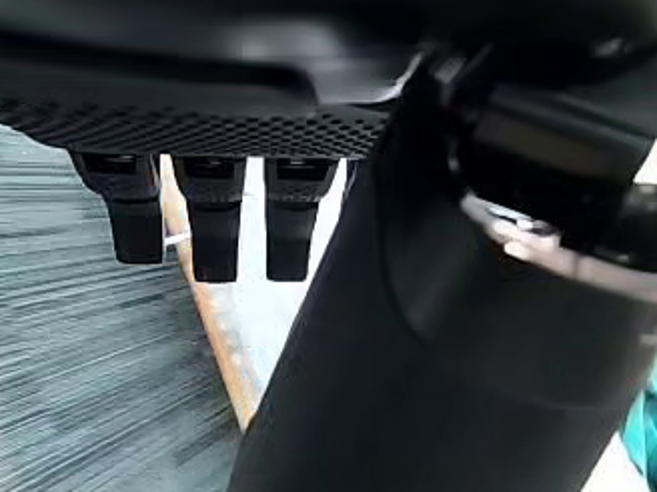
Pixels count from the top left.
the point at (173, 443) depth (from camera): 91.4 cm
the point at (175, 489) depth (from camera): 88.9 cm
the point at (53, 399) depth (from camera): 76.7 cm
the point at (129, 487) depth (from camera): 82.0 cm
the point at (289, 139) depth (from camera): 8.9 cm
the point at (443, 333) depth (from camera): 6.5 cm
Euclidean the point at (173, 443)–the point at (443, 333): 93.5 cm
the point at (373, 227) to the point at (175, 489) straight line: 93.1 cm
